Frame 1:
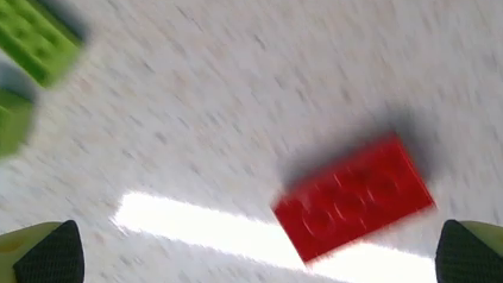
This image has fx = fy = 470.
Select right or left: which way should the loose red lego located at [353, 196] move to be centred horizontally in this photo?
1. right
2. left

2

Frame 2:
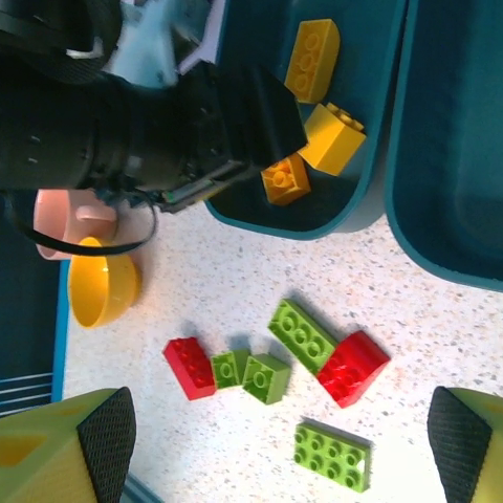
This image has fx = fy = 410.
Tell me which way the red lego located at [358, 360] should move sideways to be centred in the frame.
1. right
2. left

2

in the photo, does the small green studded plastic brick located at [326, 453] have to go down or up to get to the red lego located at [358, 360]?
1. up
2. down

1

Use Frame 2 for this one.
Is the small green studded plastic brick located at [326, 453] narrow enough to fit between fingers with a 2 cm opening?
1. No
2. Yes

1

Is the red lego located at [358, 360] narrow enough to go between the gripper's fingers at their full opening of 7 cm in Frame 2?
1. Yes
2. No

1

